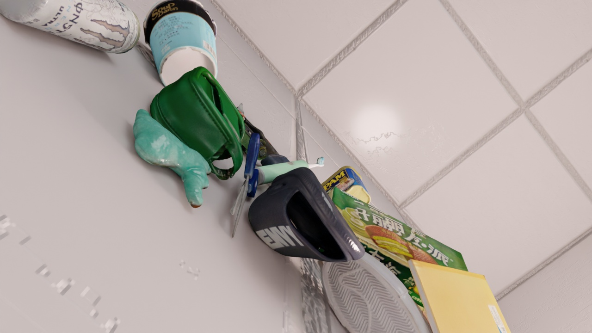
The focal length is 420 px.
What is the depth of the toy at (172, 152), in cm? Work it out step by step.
Opposite edges: (135, 117), (208, 186)
Real span across the view ≈ 9.5 cm
Span in pixels = √((208 - 135)² + (186 - 117)²) = 100 px
Depth = focal length · real span / span in pixels = 420 · 9.5 / 100 = 39.9 cm
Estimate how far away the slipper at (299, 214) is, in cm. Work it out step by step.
Opposite edges: (287, 172), (347, 261)
Real span across the view ≈ 12.6 cm
Span in pixels = √((347 - 287)² + (261 - 172)²) = 107 px
Depth = focal length · real span / span in pixels = 420 · 12.6 / 107 = 49.5 cm
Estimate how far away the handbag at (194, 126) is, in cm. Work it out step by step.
Opposite edges: (160, 91), (241, 166)
Real span across the view ≈ 13.3 cm
Span in pixels = √((241 - 160)² + (166 - 91)²) = 110 px
Depth = focal length · real span / span in pixels = 420 · 13.3 / 110 = 50.8 cm
